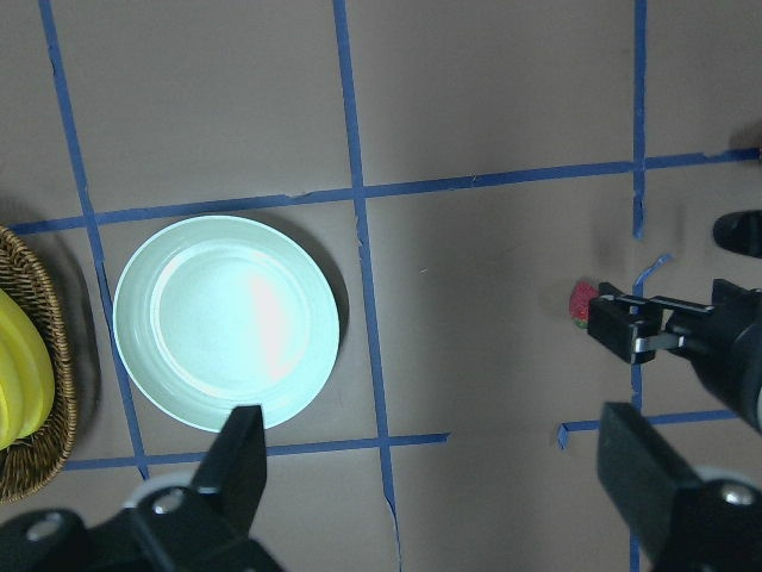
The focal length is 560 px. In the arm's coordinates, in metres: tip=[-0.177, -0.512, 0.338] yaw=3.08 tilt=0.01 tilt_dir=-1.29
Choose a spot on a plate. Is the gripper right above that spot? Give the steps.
Plate: at (226, 316)
Spot straight below the gripper: (413, 250)
Error right in the image ≈ -0.168 m
Error up in the image ≈ -0.055 m
Image right, in the arm's axes = (cos(yaw), sin(yaw)) = (cos(3.08), sin(3.08)) = (-0.998, 0.062)
Image up, in the arm's axes = (-sin(yaw), cos(yaw)) = (-0.062, -0.998)
Move = error right × image right + error up × image up = -0.168 × (-0.998, 0.062) + (-0.055) × (-0.062, -0.998) = (0.171, 0.044) m
Goal = tip + move = (-0.177, -0.512) + (0.171, 0.044) = (-0.006, -0.468) m
Distance to move = √(0.171² + 0.044²) = 0.177 m
Lined up (within 0.02 m)? 0.177 ≥ 0.02, so no
